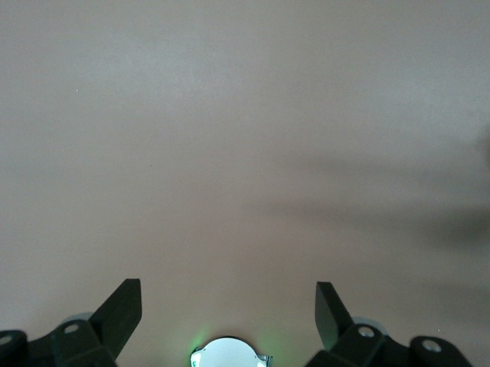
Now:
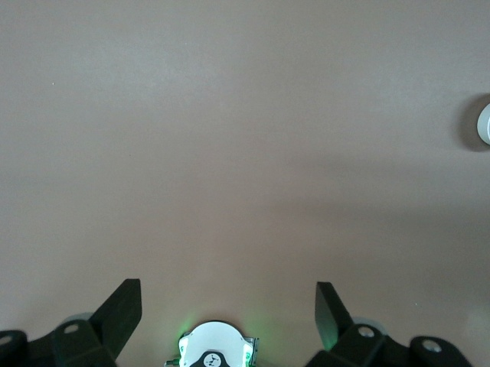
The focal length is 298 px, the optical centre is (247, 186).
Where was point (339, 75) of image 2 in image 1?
[370, 92]
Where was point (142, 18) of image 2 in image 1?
[170, 27]
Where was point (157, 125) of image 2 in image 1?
[180, 136]
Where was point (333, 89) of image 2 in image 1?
[363, 107]
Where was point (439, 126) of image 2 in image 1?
[471, 149]
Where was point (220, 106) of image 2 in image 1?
[246, 119]
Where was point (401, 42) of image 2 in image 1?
[437, 61]
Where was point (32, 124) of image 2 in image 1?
[53, 129]
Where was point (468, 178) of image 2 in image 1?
out of view
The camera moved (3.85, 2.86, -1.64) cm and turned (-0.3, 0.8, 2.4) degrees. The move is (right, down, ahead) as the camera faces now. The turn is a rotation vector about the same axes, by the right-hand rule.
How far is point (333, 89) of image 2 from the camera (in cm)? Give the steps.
In image 1: (363, 107)
Lens distortion: small
Without the rotation = (363, 107) rotated by (0.3, -0.8, -2.4) degrees = (355, 101)
Shift in x = 355 − 333 = 22 px
Pixels from centre = 355 − 247 = 108 px
Depth = (focal length × move right − pixels from centre × move ahead) / shift = (298 × 3.85 − 108 × (-1.64)) / 22 = (1147.3 − (-177.12)) / 22 = 1324.42 / 22 = 60.2 cm
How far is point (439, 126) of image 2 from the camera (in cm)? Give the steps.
In image 1: (471, 149)
Lens distortion: small
Without the rotation = (471, 149) rotated by (0.3, -0.8, -2.4) degrees = (463, 139)
Shift in x = 463 − 439 = 24 px
Pixels from centre = 463 − 247 = 216 px
Depth = (focal length × move right − pixels from centre × move ahead) / shift = (298 × 3.85 − 216 × (-1.64)) / 24 = (1147.3 − (-354.24)) / 24 = 1501.54 / 24 = 62.6 cm
